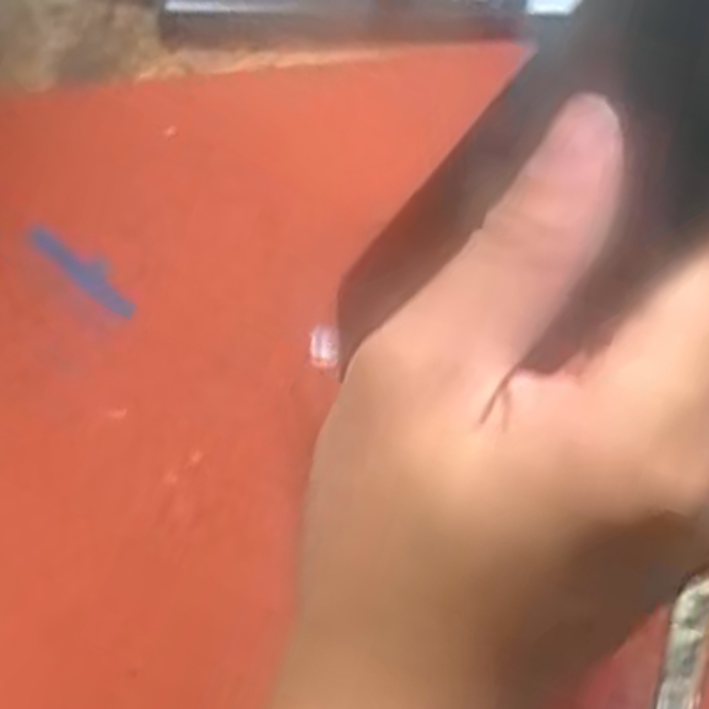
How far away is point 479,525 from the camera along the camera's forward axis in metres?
0.216

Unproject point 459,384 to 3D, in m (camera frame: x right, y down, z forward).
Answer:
(0.019, 0.005, 0.229)

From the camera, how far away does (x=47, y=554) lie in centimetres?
35.0

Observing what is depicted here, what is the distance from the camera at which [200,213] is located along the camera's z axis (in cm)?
40.0

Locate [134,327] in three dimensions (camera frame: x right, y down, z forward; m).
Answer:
(-0.067, -0.008, 0.380)

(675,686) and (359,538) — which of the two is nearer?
(359,538)

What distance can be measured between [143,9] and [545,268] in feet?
0.850

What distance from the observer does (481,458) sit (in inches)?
8.65

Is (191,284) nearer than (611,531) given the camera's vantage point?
No

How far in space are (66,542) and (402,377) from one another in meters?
0.160

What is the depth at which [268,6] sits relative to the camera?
0.435m

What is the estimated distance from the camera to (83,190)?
0.401m

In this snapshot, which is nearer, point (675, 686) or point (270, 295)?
point (675, 686)

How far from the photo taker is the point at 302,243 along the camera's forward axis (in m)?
0.397

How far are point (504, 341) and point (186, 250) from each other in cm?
18.5

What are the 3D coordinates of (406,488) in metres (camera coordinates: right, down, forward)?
(0.009, 0.024, 0.226)

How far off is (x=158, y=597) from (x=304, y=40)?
202 mm

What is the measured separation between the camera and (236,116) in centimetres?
42.3

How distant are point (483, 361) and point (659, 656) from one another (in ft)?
0.474

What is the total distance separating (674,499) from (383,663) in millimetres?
63

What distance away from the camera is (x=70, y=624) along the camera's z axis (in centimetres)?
34.1

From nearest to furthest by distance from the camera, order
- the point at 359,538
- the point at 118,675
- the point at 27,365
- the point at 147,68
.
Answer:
the point at 359,538, the point at 118,675, the point at 27,365, the point at 147,68

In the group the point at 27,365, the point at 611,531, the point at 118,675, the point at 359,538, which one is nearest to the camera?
the point at 611,531
